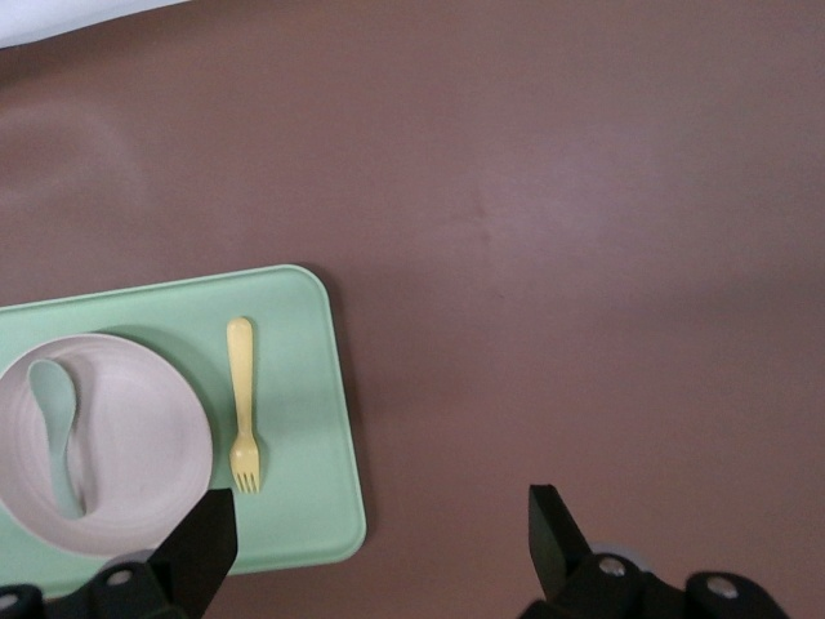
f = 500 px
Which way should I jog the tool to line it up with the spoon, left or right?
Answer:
Pretty sure it's left.
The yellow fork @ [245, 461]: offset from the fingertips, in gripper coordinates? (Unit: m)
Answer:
Measured from the fingertips in the gripper's own frame, the yellow fork @ [245, 461] lies 0.136 m to the left, 0.102 m down and 0.263 m forward.
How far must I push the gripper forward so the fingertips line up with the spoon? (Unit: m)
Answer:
Roughly 0.251 m.
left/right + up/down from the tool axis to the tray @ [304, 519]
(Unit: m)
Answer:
Needs 0.086 m to the left and 0.158 m down to point at the tray.
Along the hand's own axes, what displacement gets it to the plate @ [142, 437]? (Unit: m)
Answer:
The TCP reaches the plate @ [142, 437] after a tool-frame translation of 0.227 m to the left, 0.082 m down and 0.266 m forward.
